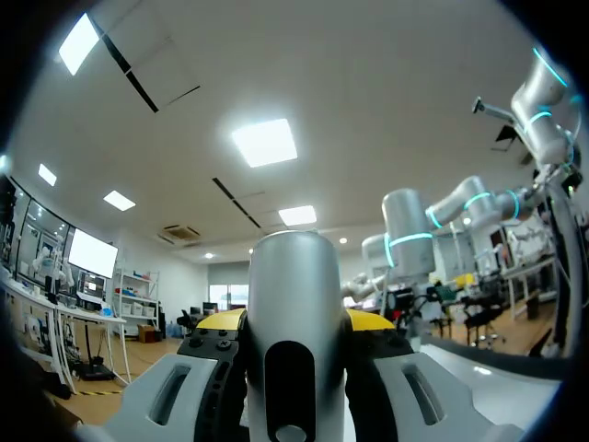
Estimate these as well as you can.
What distance separates the spot at (154, 120) from the camera, in feet?
4.4 ft
Which is nearer to the camera, would you say: the spot at (423, 145) or the spot at (265, 187)?
the spot at (423, 145)
Please estimate how far the spot at (155, 227) lies from the spot at (423, 145). In feet, please.
16.7 ft
Estimate depth: the spot at (155, 227). In feet, please.
11.3 ft
